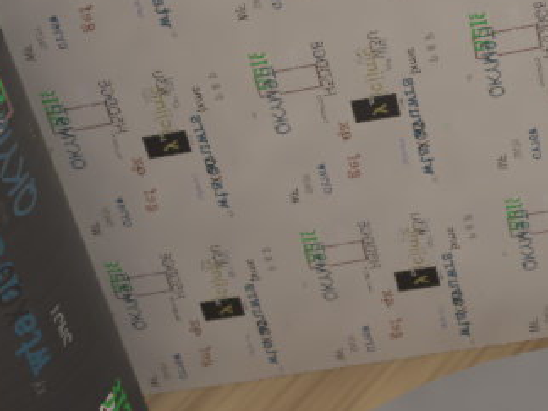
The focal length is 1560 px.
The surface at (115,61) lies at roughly 42 cm from the camera.
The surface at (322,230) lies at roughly 45 cm from the camera.
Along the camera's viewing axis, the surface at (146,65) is 42 cm out.
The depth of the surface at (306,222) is 45 cm.
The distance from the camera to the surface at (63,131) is 44 cm.
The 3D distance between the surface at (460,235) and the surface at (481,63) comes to 6 cm.
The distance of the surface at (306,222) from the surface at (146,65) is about 7 cm.
